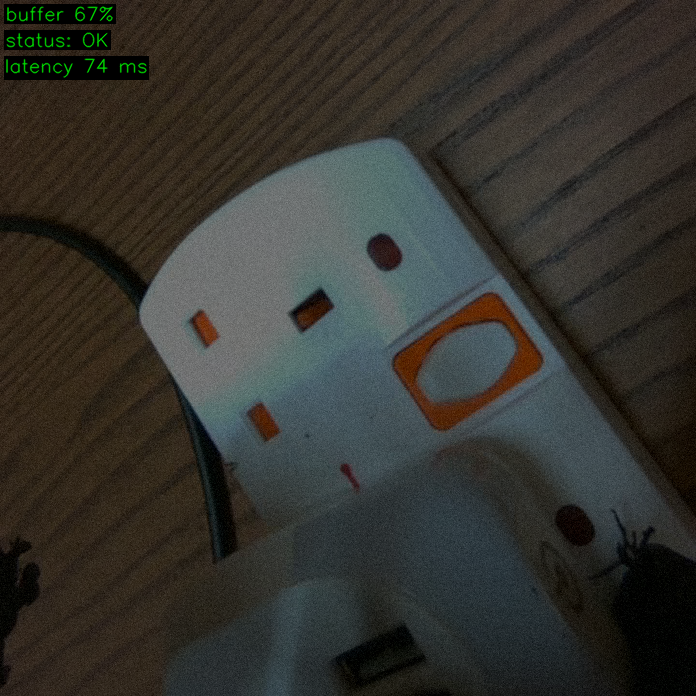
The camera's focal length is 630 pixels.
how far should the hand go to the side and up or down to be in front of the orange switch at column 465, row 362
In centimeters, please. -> 2.4 cm to the right and 2.5 cm up
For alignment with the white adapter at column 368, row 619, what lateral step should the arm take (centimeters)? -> 0.6 cm to the right
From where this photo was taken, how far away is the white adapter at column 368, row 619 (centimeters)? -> 8.1 cm
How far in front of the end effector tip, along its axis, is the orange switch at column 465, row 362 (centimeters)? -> 2.3 cm
